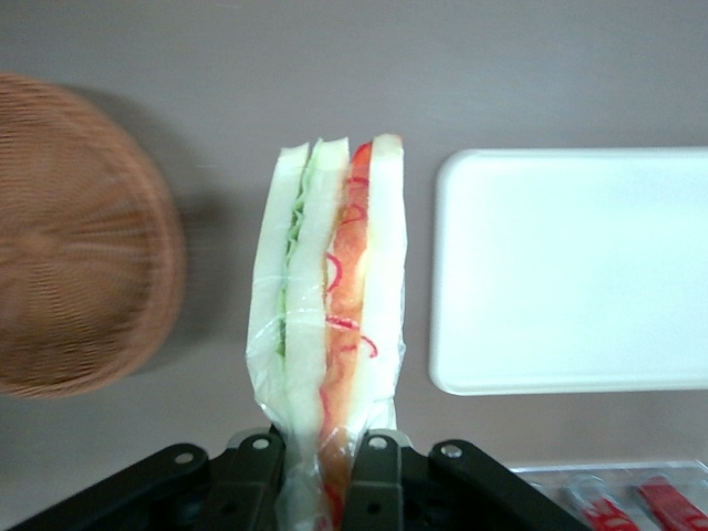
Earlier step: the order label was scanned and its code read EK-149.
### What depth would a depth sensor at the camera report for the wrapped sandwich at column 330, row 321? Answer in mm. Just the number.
133

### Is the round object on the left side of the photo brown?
Yes, the round object on the left is brown.

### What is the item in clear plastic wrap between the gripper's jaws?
A wrapped sandwich.

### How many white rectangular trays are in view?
There is one white rectangular tray.

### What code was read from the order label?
The order label's code was EK-149.

